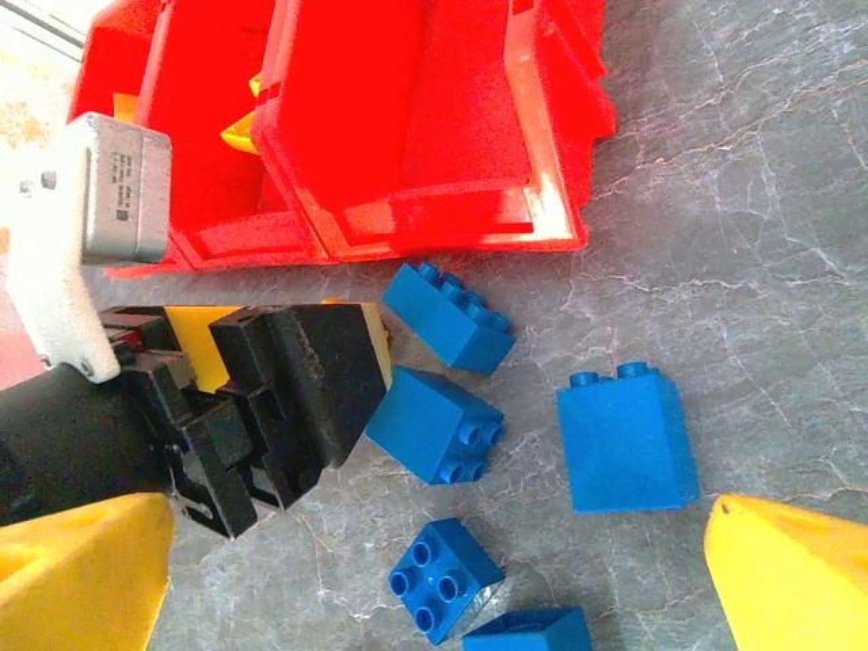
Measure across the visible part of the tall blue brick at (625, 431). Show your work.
Real span ≈ 3.8 cm
Edges: (617, 377), (638, 508)
Apparent span = √((638 − 617)² + (508 − 377)²) = 133 px
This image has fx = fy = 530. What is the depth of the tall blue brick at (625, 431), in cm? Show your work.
Depth = focal length × real span ÷ apparent span = 530 × 3.8 ÷ 133 = 15.1 cm
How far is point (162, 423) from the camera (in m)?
0.16
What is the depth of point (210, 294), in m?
0.36
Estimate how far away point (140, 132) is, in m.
0.17
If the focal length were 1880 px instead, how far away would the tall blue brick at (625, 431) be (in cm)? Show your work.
Depth = focal length × real span ÷ apparent span = 1880 × 3.8 ÷ 133 = 53.7 cm
